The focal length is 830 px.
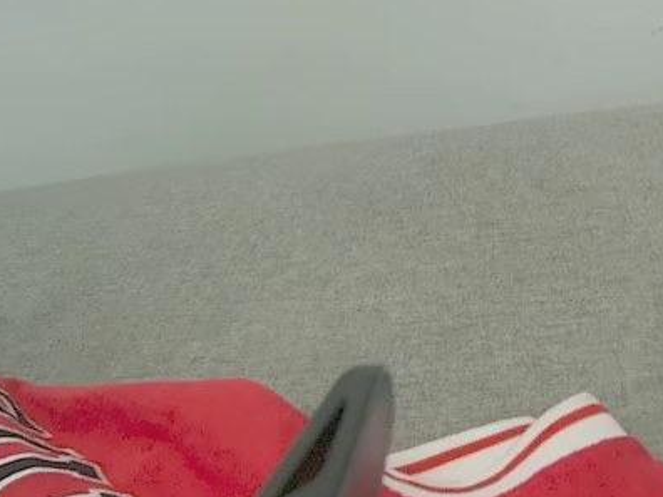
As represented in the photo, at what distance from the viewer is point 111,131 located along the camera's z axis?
2.244ft

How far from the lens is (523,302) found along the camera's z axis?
0.292m

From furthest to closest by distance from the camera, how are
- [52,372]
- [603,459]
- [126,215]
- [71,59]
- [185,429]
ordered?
[71,59] > [126,215] > [52,372] > [185,429] > [603,459]

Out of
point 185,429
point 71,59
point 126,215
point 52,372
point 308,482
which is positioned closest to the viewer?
point 308,482

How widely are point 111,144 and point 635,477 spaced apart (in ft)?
1.865

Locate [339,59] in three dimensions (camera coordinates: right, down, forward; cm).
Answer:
(0.8, -13.4, 61.5)

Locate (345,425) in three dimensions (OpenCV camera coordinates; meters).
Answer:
(0.001, 0.020, 0.094)

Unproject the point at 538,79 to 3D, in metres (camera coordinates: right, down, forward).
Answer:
(0.148, -0.124, 0.590)

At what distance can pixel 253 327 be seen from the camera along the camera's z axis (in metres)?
0.326

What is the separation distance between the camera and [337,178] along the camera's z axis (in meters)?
0.430

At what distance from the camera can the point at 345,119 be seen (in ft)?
2.089

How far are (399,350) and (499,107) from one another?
1.184 feet

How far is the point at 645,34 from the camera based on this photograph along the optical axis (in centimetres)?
55.7

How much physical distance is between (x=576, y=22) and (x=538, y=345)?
1.191 feet

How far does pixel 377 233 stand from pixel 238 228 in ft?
0.235

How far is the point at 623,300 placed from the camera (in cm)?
27.8

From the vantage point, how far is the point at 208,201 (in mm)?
441

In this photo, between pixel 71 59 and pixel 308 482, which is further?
pixel 71 59

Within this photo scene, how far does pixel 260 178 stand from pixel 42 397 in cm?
20.6

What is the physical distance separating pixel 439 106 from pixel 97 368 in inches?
14.20

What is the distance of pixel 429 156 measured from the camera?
0.428 meters

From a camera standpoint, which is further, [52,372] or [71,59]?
[71,59]

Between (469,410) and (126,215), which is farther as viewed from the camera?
(126,215)
